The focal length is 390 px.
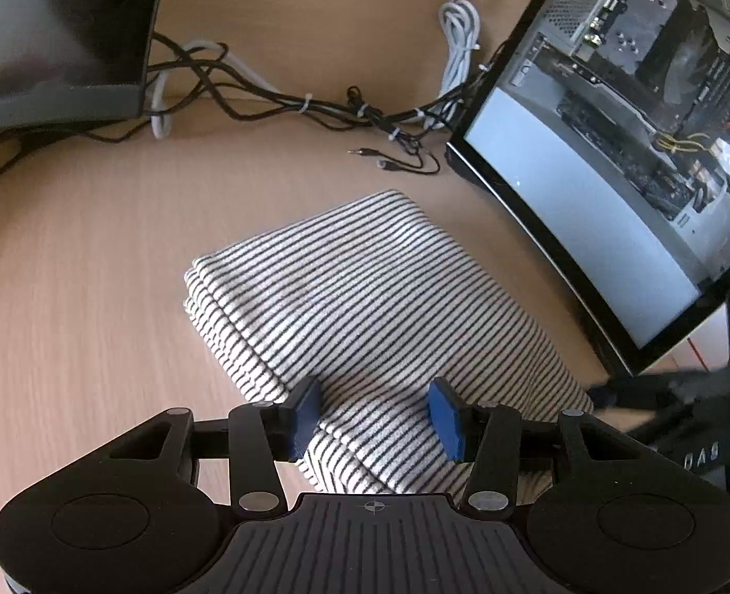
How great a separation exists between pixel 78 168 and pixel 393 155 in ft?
1.031

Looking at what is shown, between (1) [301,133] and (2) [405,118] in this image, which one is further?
(2) [405,118]

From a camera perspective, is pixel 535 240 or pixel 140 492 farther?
pixel 535 240

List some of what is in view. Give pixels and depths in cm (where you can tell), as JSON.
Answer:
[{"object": "counter", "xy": [70, 274], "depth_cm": 17.7}, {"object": "striped garment", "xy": [372, 309]}, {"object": "monitor", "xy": [43, 33]}, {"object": "glass-sided computer case", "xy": [631, 149]}]

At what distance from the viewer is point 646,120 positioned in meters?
0.258

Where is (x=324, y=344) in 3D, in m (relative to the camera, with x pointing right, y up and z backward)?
(-0.014, -0.016, -0.133)

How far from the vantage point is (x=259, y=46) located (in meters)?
0.321

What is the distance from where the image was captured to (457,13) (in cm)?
35.4

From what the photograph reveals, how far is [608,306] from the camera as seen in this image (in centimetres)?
32.0

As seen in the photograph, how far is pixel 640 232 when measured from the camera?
28.2cm

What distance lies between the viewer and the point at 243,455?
75 mm

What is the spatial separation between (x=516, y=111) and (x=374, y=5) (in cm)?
19.5

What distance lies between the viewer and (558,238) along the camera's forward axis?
1.174 ft

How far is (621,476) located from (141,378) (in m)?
0.190

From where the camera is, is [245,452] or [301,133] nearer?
[245,452]

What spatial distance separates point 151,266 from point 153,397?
83 millimetres

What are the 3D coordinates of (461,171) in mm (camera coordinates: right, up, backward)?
(116, 152, -442)

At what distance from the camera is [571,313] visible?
13.77 inches
